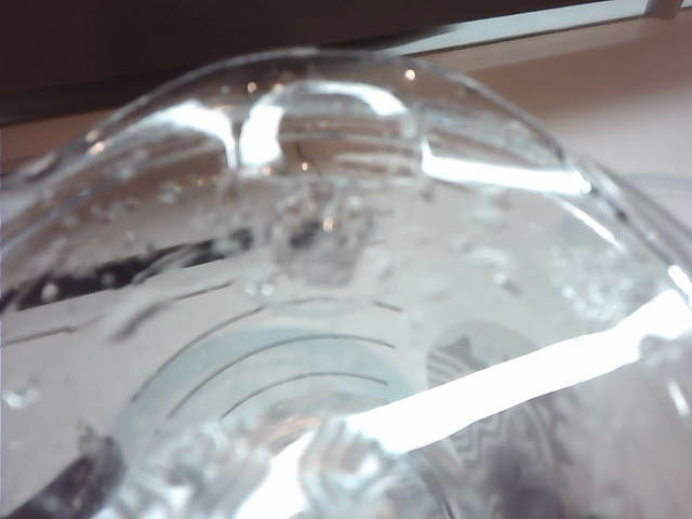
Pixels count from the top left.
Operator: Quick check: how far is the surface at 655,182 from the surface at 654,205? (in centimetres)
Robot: Straight line: 1.9 cm.
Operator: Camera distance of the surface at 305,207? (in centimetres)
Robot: 23.4 cm or so.
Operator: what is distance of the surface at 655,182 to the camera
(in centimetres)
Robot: The depth is 24.6 cm.
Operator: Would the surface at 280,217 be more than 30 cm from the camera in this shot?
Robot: no
